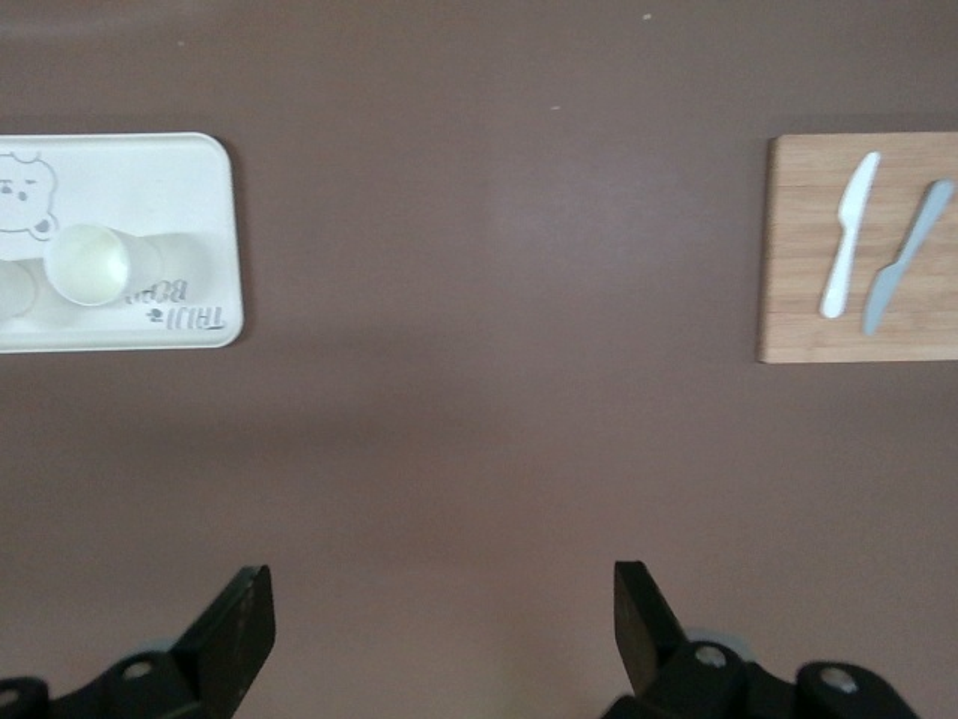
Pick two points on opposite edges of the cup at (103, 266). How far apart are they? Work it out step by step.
True span ≈ 7.6 cm
Opposite edges: (103, 226), (103, 304)
Span in the image = 304 - 226 = 78 px
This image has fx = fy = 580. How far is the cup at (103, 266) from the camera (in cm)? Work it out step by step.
Distance from the camera = focal length * true span / span in the image = 580 * 7.6 / 78 = 56.5 cm
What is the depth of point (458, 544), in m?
0.669
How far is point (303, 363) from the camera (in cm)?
63.3
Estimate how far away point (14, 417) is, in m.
0.638
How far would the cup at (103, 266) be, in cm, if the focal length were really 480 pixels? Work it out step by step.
Distance from the camera = focal length * true span / span in the image = 480 * 7.6 / 78 = 46.8 cm
